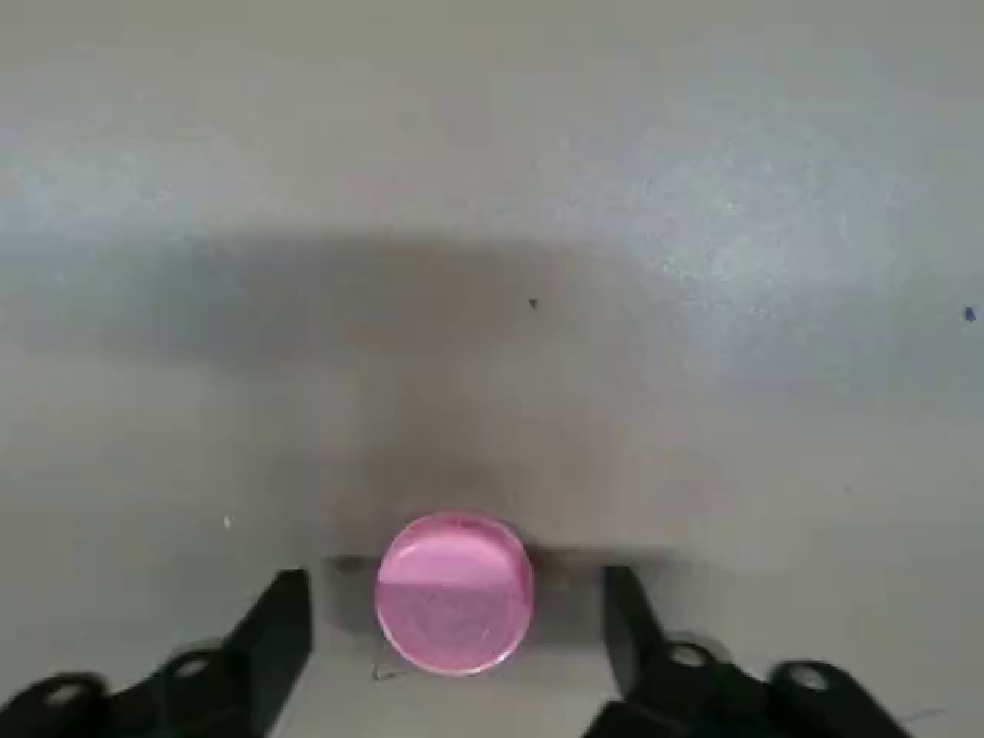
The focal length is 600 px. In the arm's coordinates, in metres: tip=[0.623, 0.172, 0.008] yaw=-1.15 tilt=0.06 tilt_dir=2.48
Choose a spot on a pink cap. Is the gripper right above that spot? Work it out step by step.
Pink cap: at (457, 594)
Where the gripper would land: (461, 580)
Offset right in the picture: about 0.000 m
Offset up in the picture: about 0.003 m
Picture right, in the arm's axes = (cos(yaw), sin(yaw)) = (cos(-1.15), sin(-1.15)) = (0.408, -0.913)
Picture up, in the arm's axes = (-sin(yaw), cos(yaw)) = (0.913, 0.408)
Move = offset right * picture right + offset up * picture up = 0.000 * (0.408, -0.913) + 0.003 * (0.913, 0.408) = (0.003, 0.001) m
Target = tip + move = (0.623, 0.172) + (0.003, 0.001) = (0.626, 0.173) m
Length of the move = sqrt(0.003^2 + 0.001^2) = 0.003 m
Lined up (within 0.02 m)? 0.003 < 0.02, so yes
